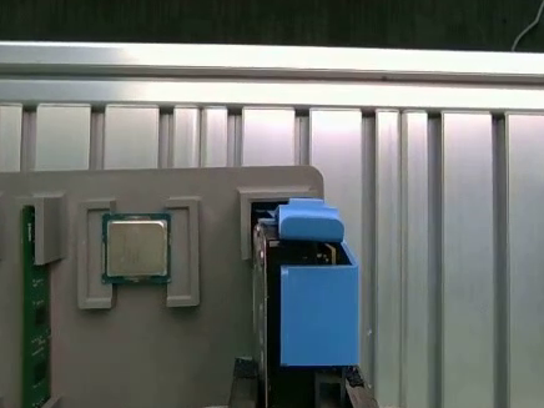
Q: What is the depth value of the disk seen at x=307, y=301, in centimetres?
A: 12.6cm.
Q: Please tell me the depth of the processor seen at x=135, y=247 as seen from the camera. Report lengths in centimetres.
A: 26.2cm.
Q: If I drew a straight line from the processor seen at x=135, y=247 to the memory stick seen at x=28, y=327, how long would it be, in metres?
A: 0.066m.
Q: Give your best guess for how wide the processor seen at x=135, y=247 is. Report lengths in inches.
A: 1.4in.
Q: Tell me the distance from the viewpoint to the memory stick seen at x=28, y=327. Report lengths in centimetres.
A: 24.8cm.
